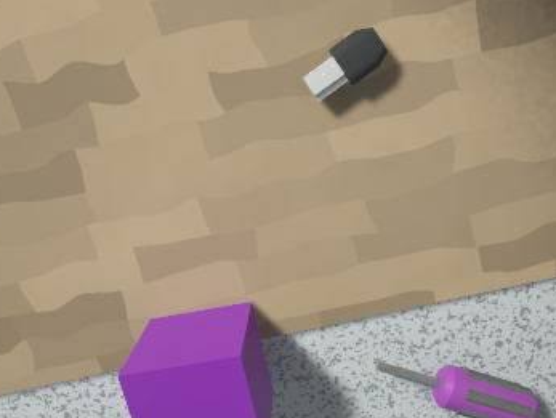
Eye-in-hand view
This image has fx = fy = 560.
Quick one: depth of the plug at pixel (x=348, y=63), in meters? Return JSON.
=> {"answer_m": 0.229}
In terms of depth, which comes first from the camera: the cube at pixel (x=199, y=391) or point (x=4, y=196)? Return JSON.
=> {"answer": "cube at pixel (x=199, y=391)"}
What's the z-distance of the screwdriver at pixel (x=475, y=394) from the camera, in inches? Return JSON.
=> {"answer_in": 10.2}
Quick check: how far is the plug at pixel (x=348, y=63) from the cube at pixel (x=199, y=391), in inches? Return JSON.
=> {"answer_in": 5.8}
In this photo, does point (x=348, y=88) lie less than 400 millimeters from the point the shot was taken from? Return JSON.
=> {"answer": true}
